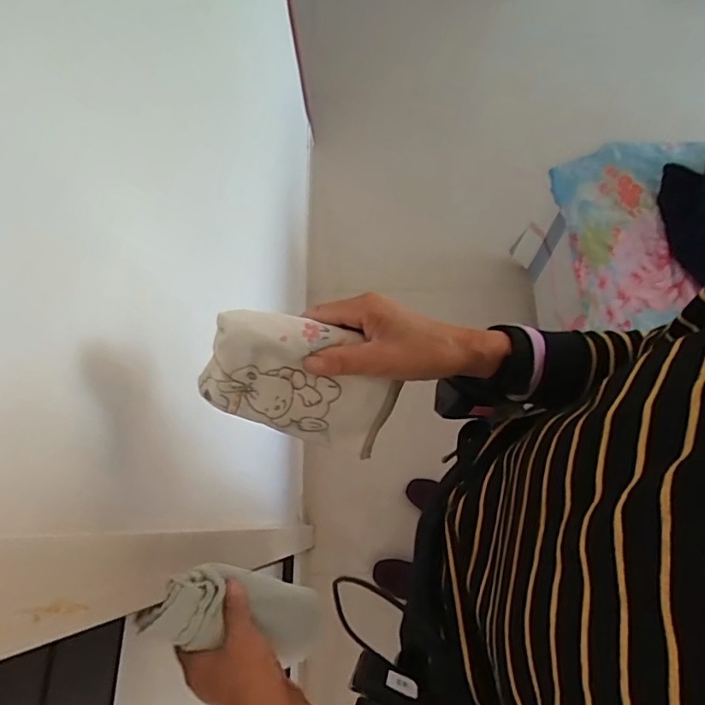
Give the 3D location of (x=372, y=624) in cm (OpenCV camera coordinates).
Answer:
(5.3, 69.0, 132.0)

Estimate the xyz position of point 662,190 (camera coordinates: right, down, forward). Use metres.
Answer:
(0.628, -0.328, 1.007)

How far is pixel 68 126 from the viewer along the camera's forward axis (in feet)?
3.59

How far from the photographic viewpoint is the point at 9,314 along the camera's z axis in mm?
1328

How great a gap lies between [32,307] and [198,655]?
4.028 feet

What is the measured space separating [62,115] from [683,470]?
1.31 meters

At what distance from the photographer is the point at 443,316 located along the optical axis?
5.294ft

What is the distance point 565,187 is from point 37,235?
129.5 centimetres

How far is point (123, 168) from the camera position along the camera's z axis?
1.24 meters

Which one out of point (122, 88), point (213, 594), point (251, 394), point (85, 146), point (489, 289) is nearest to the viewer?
point (251, 394)

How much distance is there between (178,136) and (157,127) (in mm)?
59

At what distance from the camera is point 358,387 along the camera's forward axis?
1.274 feet

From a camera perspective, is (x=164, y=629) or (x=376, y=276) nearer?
(x=164, y=629)

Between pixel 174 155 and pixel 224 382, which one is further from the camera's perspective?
pixel 174 155

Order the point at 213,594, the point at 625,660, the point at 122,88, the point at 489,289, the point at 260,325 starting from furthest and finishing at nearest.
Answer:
the point at 489,289 → the point at 122,88 → the point at 213,594 → the point at 260,325 → the point at 625,660

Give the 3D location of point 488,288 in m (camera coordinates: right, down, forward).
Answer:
(0.403, -0.189, 1.500)

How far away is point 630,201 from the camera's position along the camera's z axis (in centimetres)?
108.0

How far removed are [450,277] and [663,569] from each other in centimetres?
133.9

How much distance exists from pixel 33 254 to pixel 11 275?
0.07 metres

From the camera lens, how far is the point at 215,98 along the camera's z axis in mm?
1111

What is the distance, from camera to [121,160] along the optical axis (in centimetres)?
122.2

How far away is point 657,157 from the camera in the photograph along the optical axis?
3.731ft
